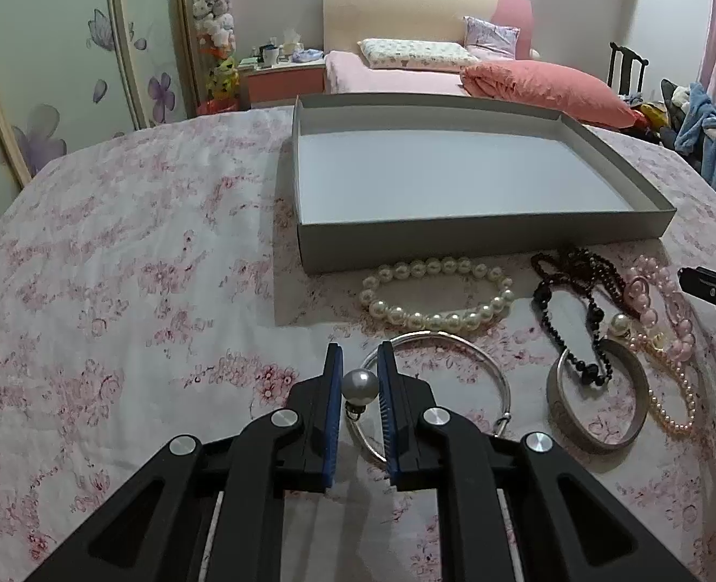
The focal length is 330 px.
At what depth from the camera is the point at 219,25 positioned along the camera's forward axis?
134.1cm

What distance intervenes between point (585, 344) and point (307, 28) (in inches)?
89.10

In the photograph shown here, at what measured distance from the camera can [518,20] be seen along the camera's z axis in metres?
1.56

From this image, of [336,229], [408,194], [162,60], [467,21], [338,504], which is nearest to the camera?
[338,504]

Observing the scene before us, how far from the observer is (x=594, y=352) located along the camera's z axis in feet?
0.50

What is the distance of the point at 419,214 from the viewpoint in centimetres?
21.9

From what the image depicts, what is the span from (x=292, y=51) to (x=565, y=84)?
152.1cm

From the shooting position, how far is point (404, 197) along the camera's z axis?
0.757 feet

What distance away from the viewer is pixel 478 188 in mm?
244

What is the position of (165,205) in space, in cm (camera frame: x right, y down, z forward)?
(-15.3, -6.5, 22.7)

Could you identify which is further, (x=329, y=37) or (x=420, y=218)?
(x=329, y=37)

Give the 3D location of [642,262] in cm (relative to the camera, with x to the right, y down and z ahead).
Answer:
(21.5, -1.7, 18.5)

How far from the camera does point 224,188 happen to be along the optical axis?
0.24m

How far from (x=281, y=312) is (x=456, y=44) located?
90.86 inches

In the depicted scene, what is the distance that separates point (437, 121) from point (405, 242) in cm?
21.6

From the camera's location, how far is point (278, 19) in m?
1.52

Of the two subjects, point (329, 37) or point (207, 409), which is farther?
point (329, 37)

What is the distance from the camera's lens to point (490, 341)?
159mm

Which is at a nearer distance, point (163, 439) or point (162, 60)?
point (163, 439)

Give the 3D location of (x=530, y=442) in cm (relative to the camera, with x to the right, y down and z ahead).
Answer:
(3.9, 3.5, 6.3)

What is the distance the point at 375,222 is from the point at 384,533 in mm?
138

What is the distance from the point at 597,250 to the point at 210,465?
0.867ft

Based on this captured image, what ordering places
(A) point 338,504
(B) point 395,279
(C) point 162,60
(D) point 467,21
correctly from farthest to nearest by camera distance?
1. (D) point 467,21
2. (C) point 162,60
3. (B) point 395,279
4. (A) point 338,504
